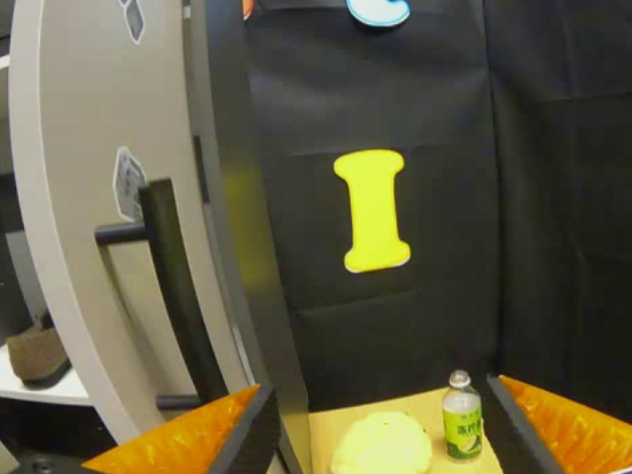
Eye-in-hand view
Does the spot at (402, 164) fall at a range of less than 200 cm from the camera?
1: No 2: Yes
2
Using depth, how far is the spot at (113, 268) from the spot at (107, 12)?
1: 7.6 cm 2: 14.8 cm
2
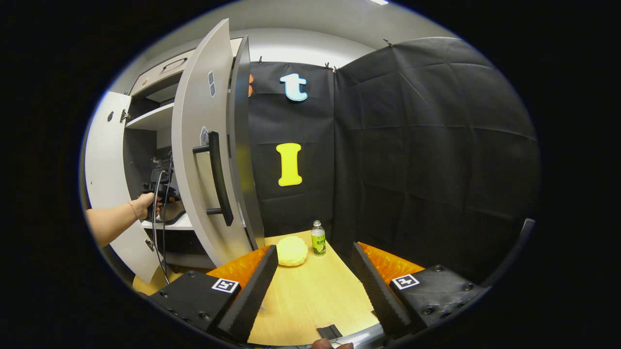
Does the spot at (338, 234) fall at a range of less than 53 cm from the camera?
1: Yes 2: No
2
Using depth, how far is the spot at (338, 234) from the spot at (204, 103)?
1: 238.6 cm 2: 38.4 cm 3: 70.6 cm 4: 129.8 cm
4
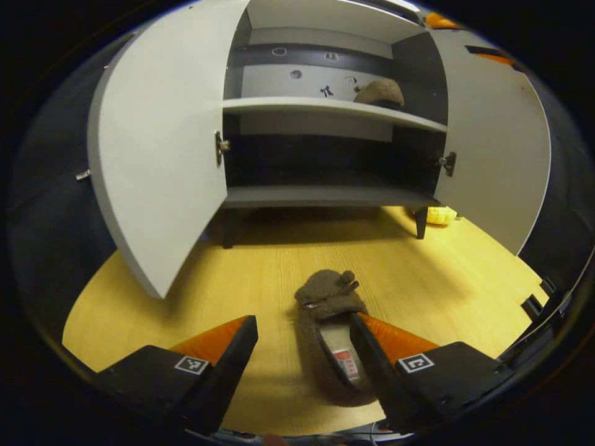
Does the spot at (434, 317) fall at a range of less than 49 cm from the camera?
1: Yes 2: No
1
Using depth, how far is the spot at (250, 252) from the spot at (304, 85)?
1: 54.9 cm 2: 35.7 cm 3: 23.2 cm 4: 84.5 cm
1
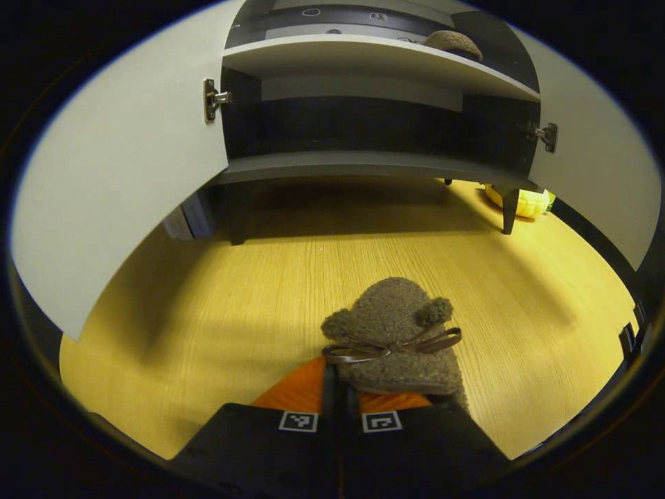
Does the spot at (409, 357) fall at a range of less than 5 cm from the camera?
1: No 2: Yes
1
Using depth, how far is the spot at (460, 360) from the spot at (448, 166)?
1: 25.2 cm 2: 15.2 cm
1
